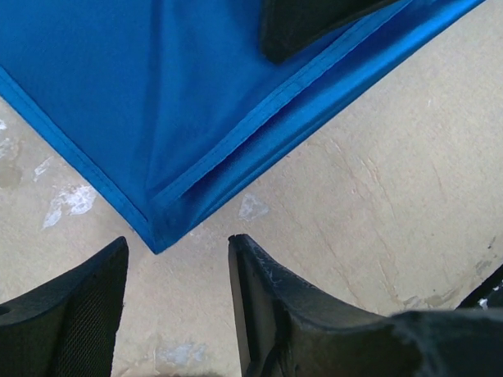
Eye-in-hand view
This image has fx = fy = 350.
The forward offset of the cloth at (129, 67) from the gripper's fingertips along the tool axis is 6.4 cm.
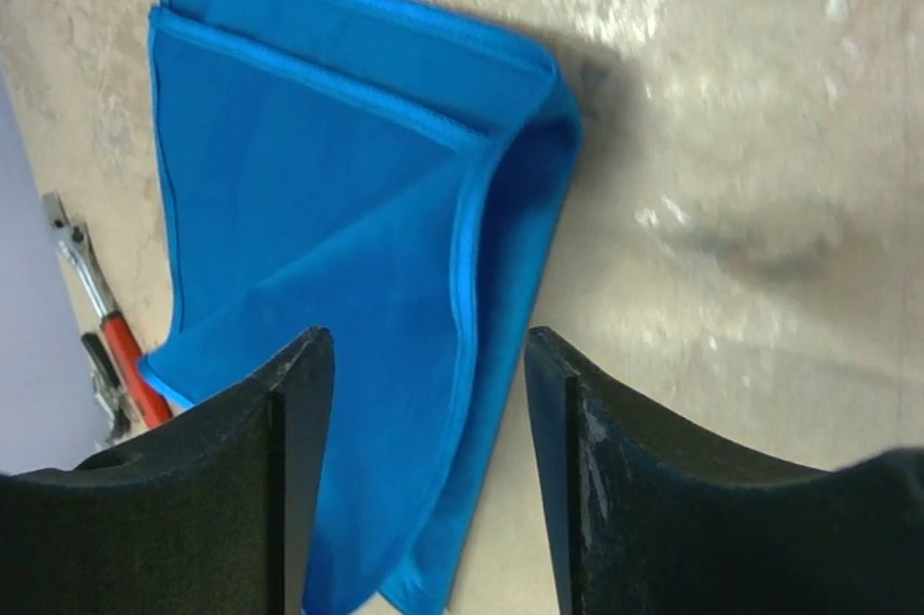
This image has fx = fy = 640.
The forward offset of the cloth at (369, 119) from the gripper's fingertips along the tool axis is 9.9 cm.
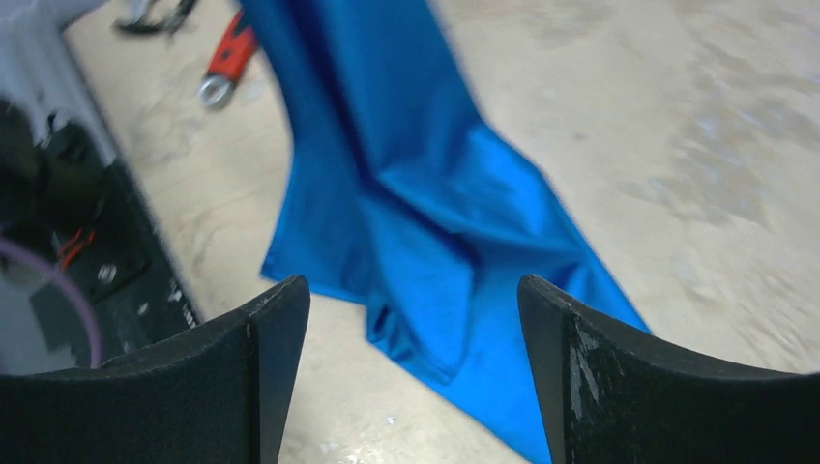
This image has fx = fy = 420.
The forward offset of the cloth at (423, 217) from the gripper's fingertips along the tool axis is 11.8 cm.
